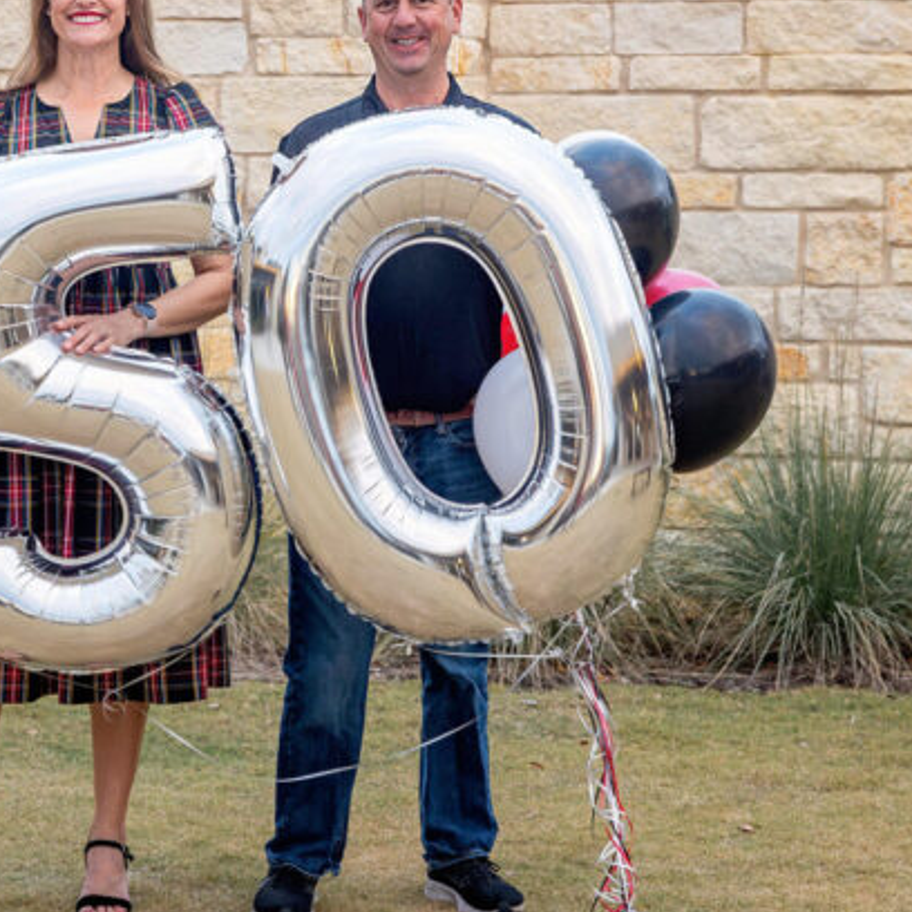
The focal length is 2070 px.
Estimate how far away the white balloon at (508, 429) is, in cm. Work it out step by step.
Edge pixels: (499, 360), (511, 494)
Real span ~ 20.2 cm
Span in the image = sqrt((511 - 499)**2 + (494 - 360)**2) = 135 px
Distance = focal length * real span / span in the image = 2070 * 20.2 / 135 = 309.7 cm
